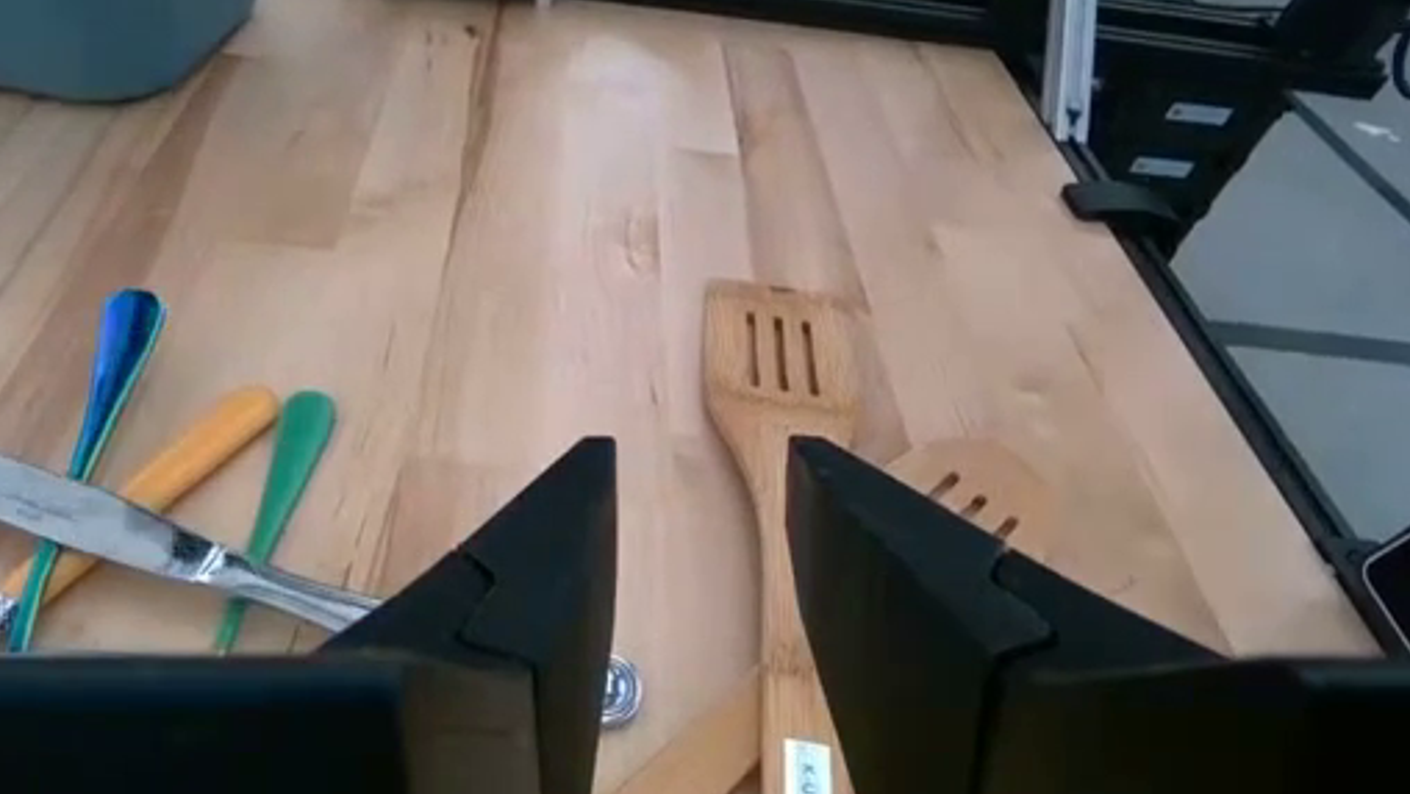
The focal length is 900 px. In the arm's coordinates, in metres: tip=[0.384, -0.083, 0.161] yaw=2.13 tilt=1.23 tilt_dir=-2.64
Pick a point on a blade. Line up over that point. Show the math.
Blade: pixel (76, 514)
Where the gripper would land: below the picture
Gap right in the picture ≈ -0.149 m
Gap up in the picture ≈ 0.091 m
Picture right, in the arm's axes = (cos(yaw), sin(yaw)) = (cos(2.13), sin(2.13)) = (-0.531, 0.848)
Picture up, in the arm's axes = (-sin(yaw), cos(yaw)) = (-0.848, -0.531)
Move = gap right · picture right + gap up · picture up = -0.149 · (-0.531, 0.848) + 0.091 · (-0.848, -0.531) = (0.002, -0.175) m
Goal = tip + move = (0.384, -0.083) + (0.002, -0.175) = (0.386, -0.258) m
Distance to move = √(0.002² + (-0.175)²) = 0.175 m
Lined up before moving (within 0.02 m)? 0.175 ≥ 0.02, so no
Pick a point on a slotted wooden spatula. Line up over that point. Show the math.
Slotted wooden spatula: pixel (778, 376)
Where the gripper would land: below the picture
Gap right in the picture ≈ 0.073 m
Gap up in the picture ≈ 0.188 m
Picture right, in the arm's axes = (cos(yaw), sin(yaw)) = (cos(2.13), sin(2.13)) = (-0.531, 0.848)
Picture up, in the arm's axes = (-sin(yaw), cos(yaw)) = (-0.848, -0.531)
Move = gap right · picture right + gap up · picture up = 0.073 · (-0.531, 0.848) + 0.188 · (-0.848, -0.531) = (-0.198, -0.038) m
Goal = tip + move = (0.384, -0.083) + (-0.198, -0.038) = (0.186, -0.121) m
Distance to move = √((-0.198)² + (-0.038)²) = 0.202 m
Lined up before moving (within 0.02 m)? 0.202 ≥ 0.02, so no
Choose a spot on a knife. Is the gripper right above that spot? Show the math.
Knife: pixel (242, 415)
Where the gripper would land: below the picture
Gap right in the picture ≈ -0.118 m
Gap up in the picture ≈ 0.140 m
Picture right, in the arm's axes = (cos(yaw), sin(yaw)) = (cos(2.13), sin(2.13)) = (-0.531, 0.848)
Picture up, in the arm's axes = (-sin(yaw), cos(yaw)) = (-0.848, -0.531)
Move = gap right · picture right + gap up · picture up = -0.118 · (-0.531, 0.848) + 0.140 · (-0.848, -0.531) = (-0.056, -0.174) m
Goal = tip + move = (0.384, -0.083) + (-0.056, -0.174) = (0.328, -0.257) m
Distance to move = √((-0.056)² + (-0.174)²) = 0.183 m
Lined up (within 0.02 m)? 0.183 ≥ 0.02, so no
